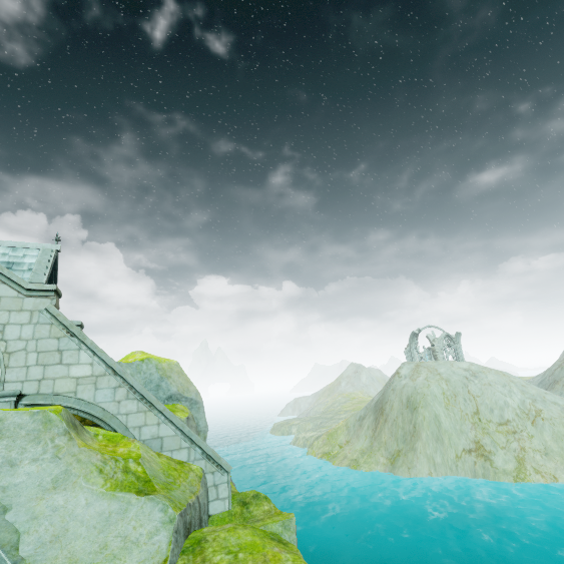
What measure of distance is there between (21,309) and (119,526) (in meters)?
6.46

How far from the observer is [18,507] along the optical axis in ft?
19.1

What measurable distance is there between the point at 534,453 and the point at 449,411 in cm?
587

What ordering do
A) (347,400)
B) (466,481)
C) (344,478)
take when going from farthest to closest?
(347,400), (344,478), (466,481)

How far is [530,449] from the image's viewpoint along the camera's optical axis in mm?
22802

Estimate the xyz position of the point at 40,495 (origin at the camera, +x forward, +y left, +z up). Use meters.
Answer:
(6.02, 4.55, -4.04)

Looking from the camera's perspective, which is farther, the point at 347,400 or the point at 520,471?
the point at 347,400

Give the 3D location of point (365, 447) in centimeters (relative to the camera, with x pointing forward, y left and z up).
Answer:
(3049, -807, -1607)

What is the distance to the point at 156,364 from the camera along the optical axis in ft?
44.2

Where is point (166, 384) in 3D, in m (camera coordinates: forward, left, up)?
(13.06, 4.69, -4.21)

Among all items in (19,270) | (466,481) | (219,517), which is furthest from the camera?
(466,481)

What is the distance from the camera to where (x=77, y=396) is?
888 centimetres

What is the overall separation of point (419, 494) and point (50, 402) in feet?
82.9

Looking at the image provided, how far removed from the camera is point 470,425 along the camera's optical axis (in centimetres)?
2532

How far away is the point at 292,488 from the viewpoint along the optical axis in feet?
103

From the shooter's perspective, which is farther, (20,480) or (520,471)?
(520,471)

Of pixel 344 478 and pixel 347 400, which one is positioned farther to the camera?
pixel 347 400

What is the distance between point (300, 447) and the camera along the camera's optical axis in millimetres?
40971

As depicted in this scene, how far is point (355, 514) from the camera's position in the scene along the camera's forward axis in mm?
23865

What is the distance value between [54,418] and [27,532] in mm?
2023

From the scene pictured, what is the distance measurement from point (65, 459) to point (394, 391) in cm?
2915

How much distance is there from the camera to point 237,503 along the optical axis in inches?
378

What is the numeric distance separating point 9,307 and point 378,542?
960 inches
